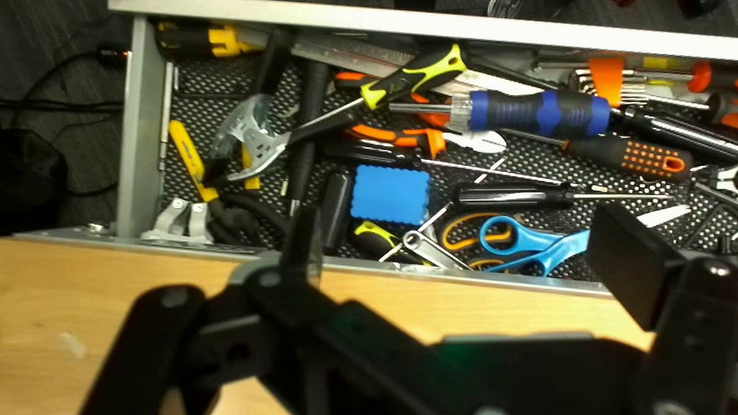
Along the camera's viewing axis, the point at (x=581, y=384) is 7.7 cm out.
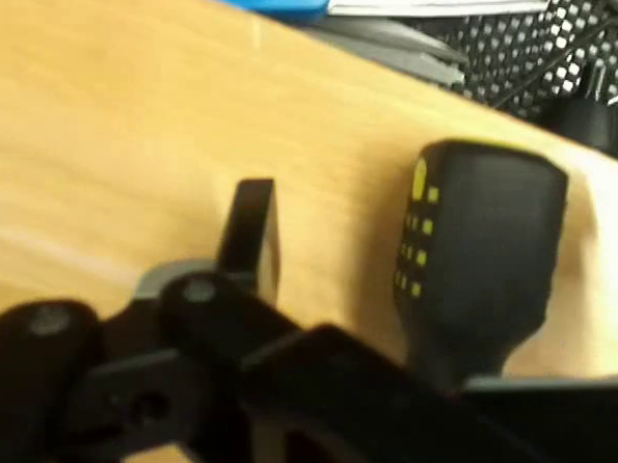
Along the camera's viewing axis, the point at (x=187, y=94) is 18.6 cm out.
